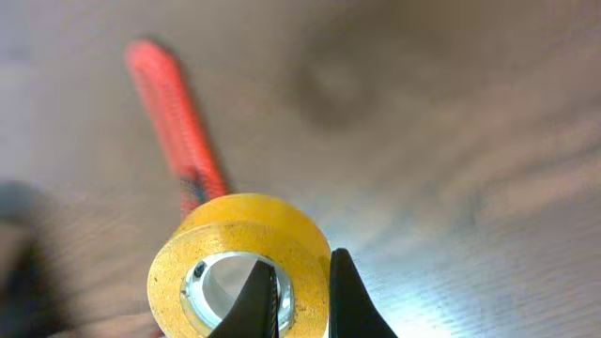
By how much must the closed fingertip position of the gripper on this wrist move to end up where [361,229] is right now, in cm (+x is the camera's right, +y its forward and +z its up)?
(3.9, 9.2, -0.3)

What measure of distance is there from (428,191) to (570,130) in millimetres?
73

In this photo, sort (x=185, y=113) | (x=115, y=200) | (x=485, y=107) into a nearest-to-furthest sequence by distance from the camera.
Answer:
1. (x=485, y=107)
2. (x=185, y=113)
3. (x=115, y=200)

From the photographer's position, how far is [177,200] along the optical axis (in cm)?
22.3

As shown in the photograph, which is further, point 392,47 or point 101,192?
point 101,192

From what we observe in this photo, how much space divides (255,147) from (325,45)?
0.250ft

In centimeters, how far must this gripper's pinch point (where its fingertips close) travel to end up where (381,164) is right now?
10.4

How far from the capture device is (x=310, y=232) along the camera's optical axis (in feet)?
0.30

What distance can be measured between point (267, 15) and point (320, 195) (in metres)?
0.12

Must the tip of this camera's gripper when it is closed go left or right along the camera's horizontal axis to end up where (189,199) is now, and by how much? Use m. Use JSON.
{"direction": "left", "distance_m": 0.077}

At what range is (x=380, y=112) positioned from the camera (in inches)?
6.89

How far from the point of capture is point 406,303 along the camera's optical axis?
0.18m

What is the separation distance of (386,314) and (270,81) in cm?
16.3

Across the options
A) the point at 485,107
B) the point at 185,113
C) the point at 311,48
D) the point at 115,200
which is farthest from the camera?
the point at 115,200

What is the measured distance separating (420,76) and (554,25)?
2.52 inches

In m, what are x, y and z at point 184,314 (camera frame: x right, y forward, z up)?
(-0.033, 0.090, -0.044)

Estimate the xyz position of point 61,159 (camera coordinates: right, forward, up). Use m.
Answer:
(-0.196, 0.250, 0.007)

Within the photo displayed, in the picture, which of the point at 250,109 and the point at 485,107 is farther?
the point at 250,109

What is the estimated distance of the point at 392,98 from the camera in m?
0.17

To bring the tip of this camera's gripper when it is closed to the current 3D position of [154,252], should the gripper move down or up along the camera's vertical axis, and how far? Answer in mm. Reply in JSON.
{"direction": "down", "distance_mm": 31}

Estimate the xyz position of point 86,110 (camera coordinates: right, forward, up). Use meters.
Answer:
(-0.165, 0.236, 0.045)

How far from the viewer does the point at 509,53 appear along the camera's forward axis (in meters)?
0.15

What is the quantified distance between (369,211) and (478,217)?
0.06m

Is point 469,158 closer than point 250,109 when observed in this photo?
Yes

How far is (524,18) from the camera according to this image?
0.492 feet

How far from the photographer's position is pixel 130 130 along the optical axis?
0.743 ft

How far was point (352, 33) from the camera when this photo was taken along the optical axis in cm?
17.4
